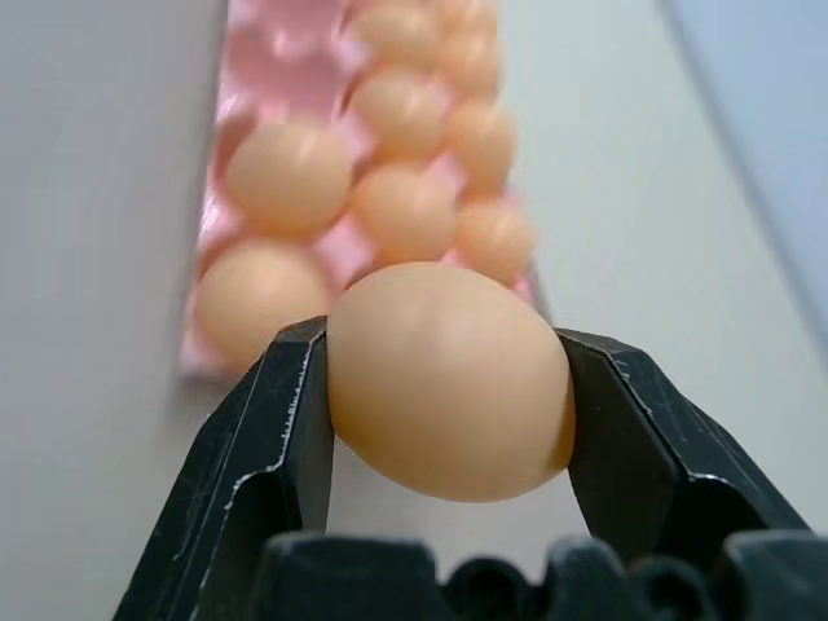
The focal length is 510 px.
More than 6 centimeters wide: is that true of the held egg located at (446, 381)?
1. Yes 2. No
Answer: 2
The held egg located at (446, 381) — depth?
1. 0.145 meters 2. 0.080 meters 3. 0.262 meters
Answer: 2
